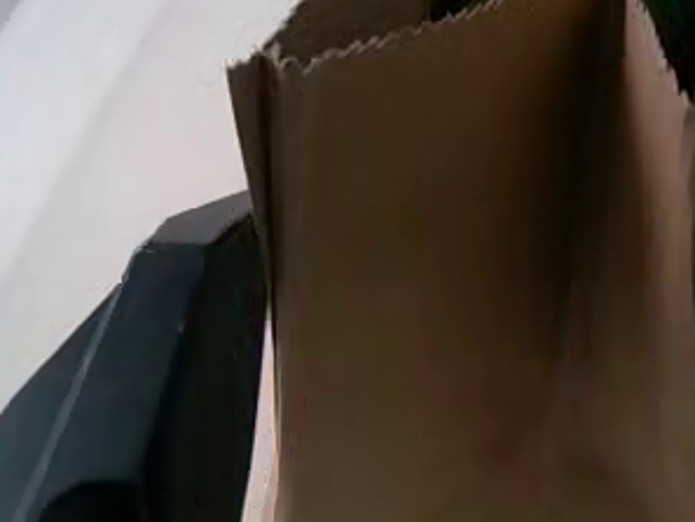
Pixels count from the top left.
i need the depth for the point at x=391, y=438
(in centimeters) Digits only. 10.9
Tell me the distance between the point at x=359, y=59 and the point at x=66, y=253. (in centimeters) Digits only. 20.5
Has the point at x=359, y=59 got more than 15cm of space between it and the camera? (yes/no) No
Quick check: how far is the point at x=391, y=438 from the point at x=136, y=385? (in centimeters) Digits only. 4.8
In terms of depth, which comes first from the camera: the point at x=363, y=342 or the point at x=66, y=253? point at x=363, y=342
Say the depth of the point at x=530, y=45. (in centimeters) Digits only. 8.6
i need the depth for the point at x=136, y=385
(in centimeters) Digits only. 6.6
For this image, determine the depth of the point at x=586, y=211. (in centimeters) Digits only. 10.1
